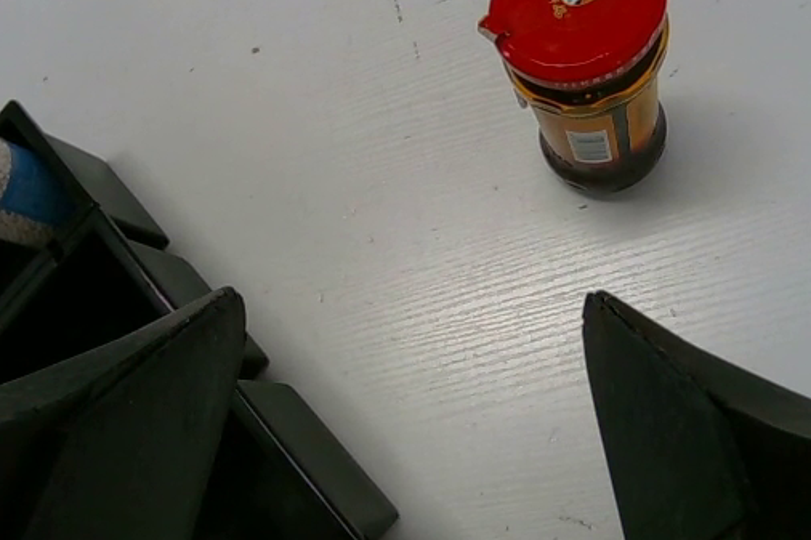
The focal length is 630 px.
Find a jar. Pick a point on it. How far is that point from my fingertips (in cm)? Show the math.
Where the fingertips would meet: at (412, 305), depth ≈ 14.9 cm
Jar: at (576, 26), depth ≈ 22.8 cm
Forward = object depth − fingertip depth = 22.8 − 14.9 = 7.9 cm
Right of the fingertips ≈ 5.6 cm
Down from the fingertips ≈ -9.3 cm
Distance = √(forward² + right² + down²) = √(7.9² + 5.6² + (-9.3)²) = 13.4 cm
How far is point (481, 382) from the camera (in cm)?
33.9
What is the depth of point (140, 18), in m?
0.51
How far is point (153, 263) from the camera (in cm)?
35.1
